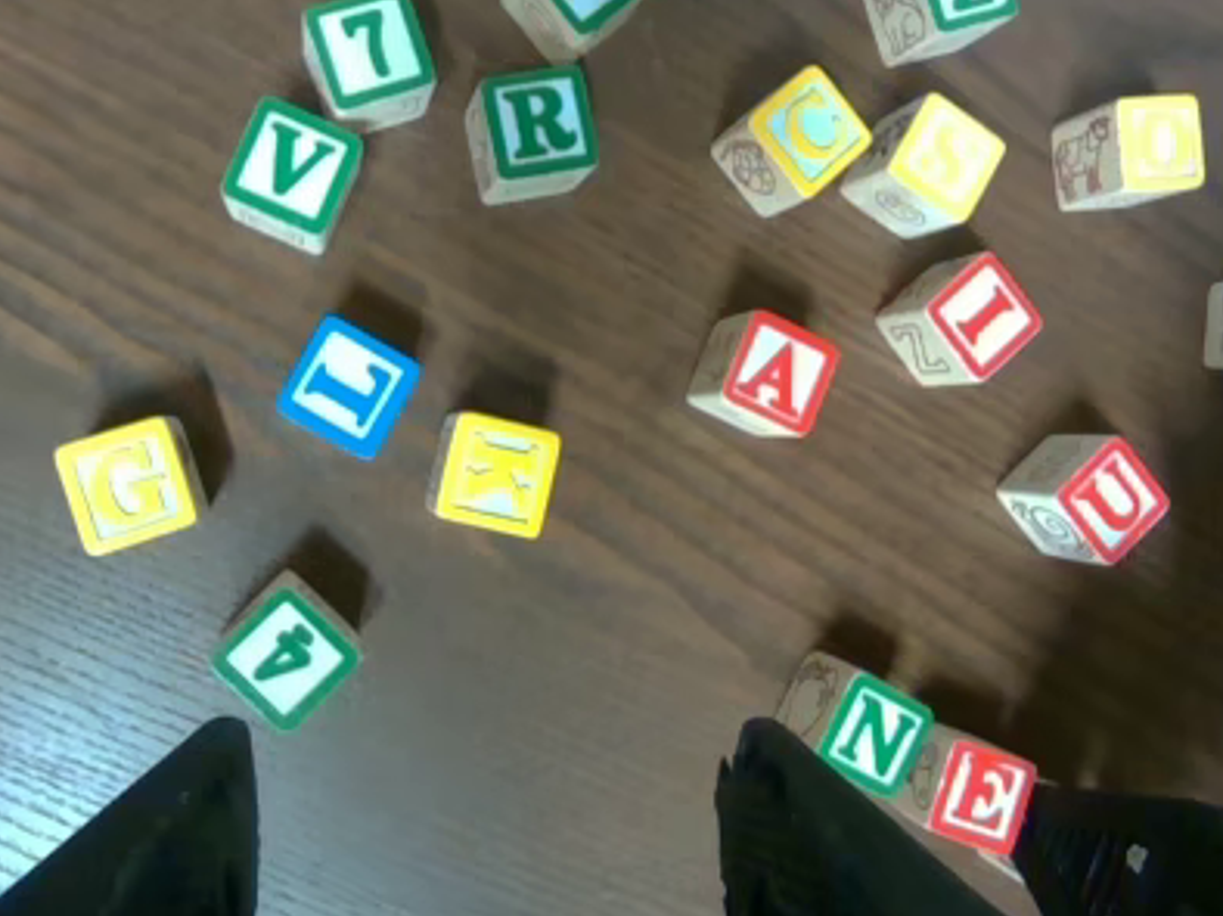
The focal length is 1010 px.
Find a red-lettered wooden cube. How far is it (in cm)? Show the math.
Position in the image: (1084, 498)
Edge pixels: (1033, 543), (1134, 455)
Apparent size = √((1134 - 1033)² + (543 - 455)²) = 134 px
True size ≈ 4.1 cm
Depth = focal length · true size / apparent size = 1010 · 4.1 / 134 = 30.9 cm
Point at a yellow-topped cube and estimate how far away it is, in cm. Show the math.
Position in the image: (920, 181)
Edge pixels: (876, 137), (977, 204)
Apparent size = √((977 - 876)² + (204 - 137)²) = 121 px
True size ≈ 3.6 cm
Depth = focal length · true size / apparent size = 1010 · 3.6 / 121 = 30.0 cm
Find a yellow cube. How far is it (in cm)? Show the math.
Position in the image: (125, 467)
Edge pixels: (69, 505), (189, 465)
Apparent size = √((189 - 69)² + (505 - 465)²) = 126 px
True size ≈ 3.2 cm
Depth = focal length · true size / apparent size = 1010 · 3.2 / 126 = 25.7 cm
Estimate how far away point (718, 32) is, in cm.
32.3
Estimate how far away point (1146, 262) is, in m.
0.35
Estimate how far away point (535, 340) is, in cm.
31.2
